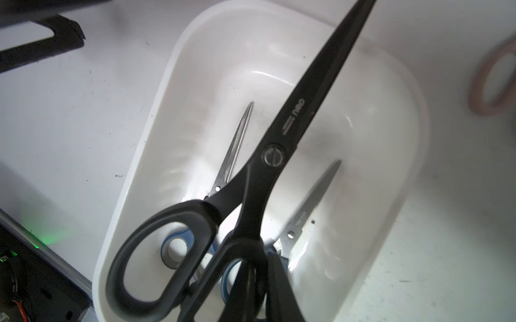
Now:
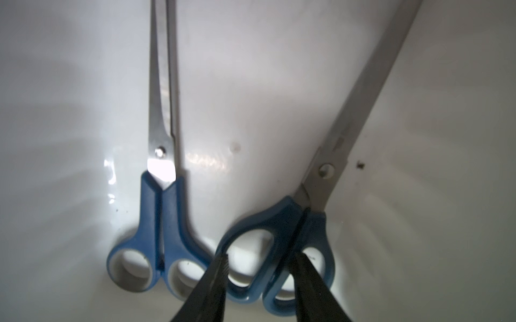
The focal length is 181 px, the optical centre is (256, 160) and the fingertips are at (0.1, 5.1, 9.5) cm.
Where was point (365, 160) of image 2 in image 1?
[315, 219]
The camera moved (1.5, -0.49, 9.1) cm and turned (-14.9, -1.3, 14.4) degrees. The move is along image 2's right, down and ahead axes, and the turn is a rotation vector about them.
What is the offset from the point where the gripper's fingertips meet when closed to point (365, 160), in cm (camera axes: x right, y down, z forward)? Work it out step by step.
Same point in image 1: (315, 219)
Lens distortion: small
Corrected for the turn = (315, 219) rotated by (14.9, 1.3, -14.4) degrees = (324, 154)
Parallax in x = 324 − 365 = -41 px
Pixels from centre = 324 − 256 = 68 px
Depth = (focal length × move right − pixels from centre × move ahead) ÷ parallax = (181 × 1.5 − 68 × 9.1) ÷ (-41) = (271.5 − 618.8) ÷ (-41) = -347.3 ÷ (-41) = 8.5 cm
Right of the camera = (x − centre x) × depth ÷ focal length = (365 − 256) × 8.5 ÷ 181 = 5.1 cm
Down from the camera = (y − centre y) × depth ÷ focal length = (160 − 160) × 8.5 ÷ 181 = 0.0 cm
Offset = (right, down, depth) − fingertips = (5.1, 0.0, 8.5) − (0.1, 5.1, 9.5) = (5.0, -5.1, -1.0) cm
Would closing now pinch that exact spot? no
